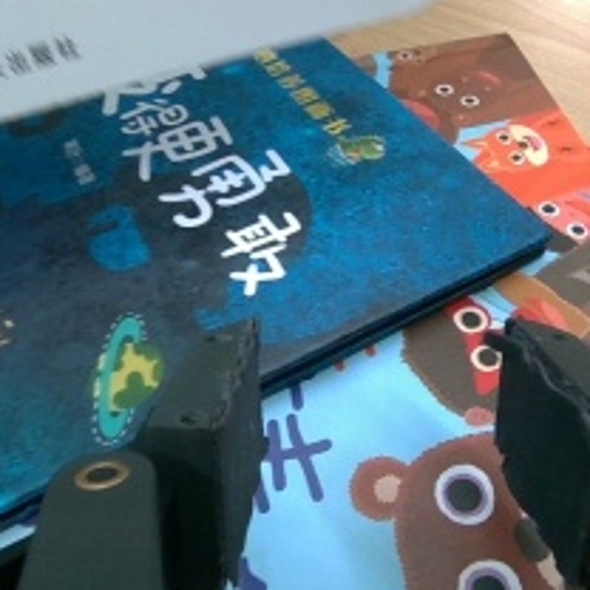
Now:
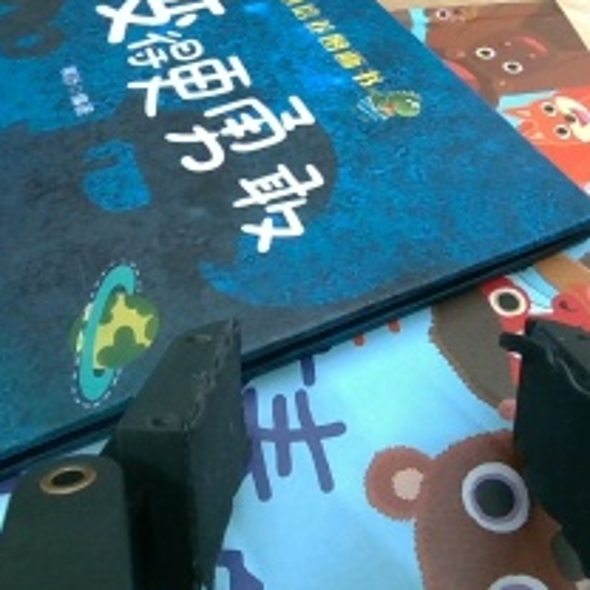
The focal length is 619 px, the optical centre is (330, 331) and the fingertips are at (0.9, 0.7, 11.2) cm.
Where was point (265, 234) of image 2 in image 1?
[250, 278]
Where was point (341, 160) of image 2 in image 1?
[315, 205]
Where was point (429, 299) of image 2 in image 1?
[400, 323]
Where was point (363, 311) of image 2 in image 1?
[340, 340]
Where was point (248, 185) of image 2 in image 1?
[233, 236]
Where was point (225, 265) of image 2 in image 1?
[217, 310]
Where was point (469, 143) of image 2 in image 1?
[429, 179]
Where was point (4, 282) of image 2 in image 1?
[28, 341]
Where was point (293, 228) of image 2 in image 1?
[275, 271]
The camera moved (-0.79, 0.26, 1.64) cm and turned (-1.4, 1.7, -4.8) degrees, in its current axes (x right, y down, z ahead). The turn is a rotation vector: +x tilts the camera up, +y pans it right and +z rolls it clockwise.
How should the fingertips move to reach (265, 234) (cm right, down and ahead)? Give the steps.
Same point in image 1: (250, 278)
Lens distortion: small
Without the rotation = (250, 278) rotated by (1.4, -1.7, 4.8) degrees = (236, 255)
Parallax in x = 236 - 265 = -29 px
Pixels from centre = 236 - 330 = -94 px
Depth = (focal length * move right - pixels from centre * move ahead) / parallax = (619 * (-0.79) - (-94) * 1.64) / (-29) = (-489.01 - (-154.16)) / (-29) = -334.85 / (-29) = 11.5 cm
Right of the camera = (x - centre x) * depth / focal length = (265 - 330) * 11.5 / 619 = -1.2 cm
Down from the camera = (y - centre y) * depth / focal length = (234 - 331) * 11.5 / 619 = -1.8 cm
From the fingertips = (right, down, depth) - fingertips = (-1.2, -1.8, 11.5) - (0.9, 0.7, 11.2) = (-2.1, -2.5, 0.3) cm
Would the fingertips close on that exact spot? no
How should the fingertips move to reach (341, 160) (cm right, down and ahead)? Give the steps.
Same point in image 1: (315, 205)
Lens distortion: small
Without the rotation = (315, 205) rotated by (1.4, -1.7, 4.8) degrees = (308, 187)
Parallax in x = 308 - 341 = -33 px
Pixels from centre = 308 - 330 = -22 px
Depth = (focal length * move right - pixels from centre * move ahead) / parallax = (619 * (-0.79) - (-22) * 1.64) / (-33) = (-489.01 - (-36.08)) / (-33) = -452.93 / (-33) = 13.7 cm
Right of the camera = (x - centre x) * depth / focal length = (341 - 330) * 13.7 / 619 = 0.2 cm
Down from the camera = (y - centre y) * depth / focal length = (160 - 331) * 13.7 / 619 = -3.8 cm
From the fingertips = (right, down, depth) - fingertips = (0.2, -3.8, 13.7) - (0.9, 0.7, 11.2) = (-0.7, -4.5, 2.5) cm
Would the fingertips close on that exact spot? no
